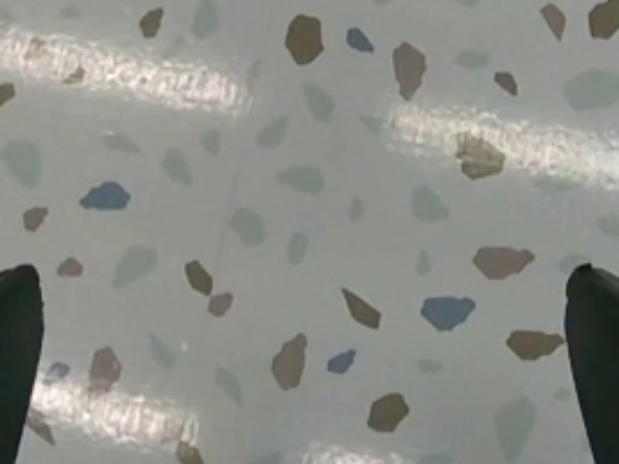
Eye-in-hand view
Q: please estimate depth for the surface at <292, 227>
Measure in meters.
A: Roughly 0.337 m.
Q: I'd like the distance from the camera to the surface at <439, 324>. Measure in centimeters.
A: 32.7 cm from the camera.
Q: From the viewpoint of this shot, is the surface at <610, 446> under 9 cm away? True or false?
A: false
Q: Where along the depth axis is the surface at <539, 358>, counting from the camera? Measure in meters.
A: 0.322 m or so.
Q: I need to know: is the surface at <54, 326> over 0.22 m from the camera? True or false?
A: true
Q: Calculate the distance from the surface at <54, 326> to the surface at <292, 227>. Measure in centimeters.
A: Around 10.0 cm, point to point.
